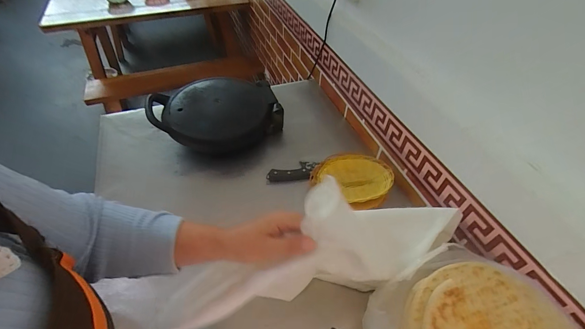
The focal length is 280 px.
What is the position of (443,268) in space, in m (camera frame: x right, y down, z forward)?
(0.275, 0.189, 0.511)

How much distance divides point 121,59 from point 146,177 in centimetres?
204.6

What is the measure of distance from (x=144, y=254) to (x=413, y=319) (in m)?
0.423

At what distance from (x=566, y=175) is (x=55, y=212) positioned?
2.506 feet

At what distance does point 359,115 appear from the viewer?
3.010 feet

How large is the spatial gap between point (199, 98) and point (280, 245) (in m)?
0.680

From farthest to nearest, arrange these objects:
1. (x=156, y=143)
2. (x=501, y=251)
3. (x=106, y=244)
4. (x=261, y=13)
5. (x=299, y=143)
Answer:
(x=261, y=13) → (x=299, y=143) → (x=156, y=143) → (x=501, y=251) → (x=106, y=244)

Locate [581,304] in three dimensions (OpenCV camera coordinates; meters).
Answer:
(0.454, 0.221, 0.443)

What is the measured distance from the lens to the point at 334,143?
966 mm

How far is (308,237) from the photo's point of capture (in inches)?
13.89

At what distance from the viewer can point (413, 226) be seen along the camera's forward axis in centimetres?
57.0

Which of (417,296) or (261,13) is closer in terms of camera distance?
(417,296)

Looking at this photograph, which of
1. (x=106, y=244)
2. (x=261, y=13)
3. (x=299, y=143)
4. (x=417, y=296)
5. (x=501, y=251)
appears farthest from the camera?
(x=261, y=13)

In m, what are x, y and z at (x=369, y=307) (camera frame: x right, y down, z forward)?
(0.142, 0.263, 0.518)

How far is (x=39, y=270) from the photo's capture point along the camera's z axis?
0.218 m

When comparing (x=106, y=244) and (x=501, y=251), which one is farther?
(x=501, y=251)

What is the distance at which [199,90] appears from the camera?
0.919m

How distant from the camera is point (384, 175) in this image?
0.736 m

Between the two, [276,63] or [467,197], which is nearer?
[467,197]

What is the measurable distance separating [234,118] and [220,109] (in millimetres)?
52

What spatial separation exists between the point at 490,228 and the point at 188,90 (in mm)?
896

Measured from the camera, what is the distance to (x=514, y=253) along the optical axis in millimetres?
527

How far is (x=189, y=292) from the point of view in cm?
43.7
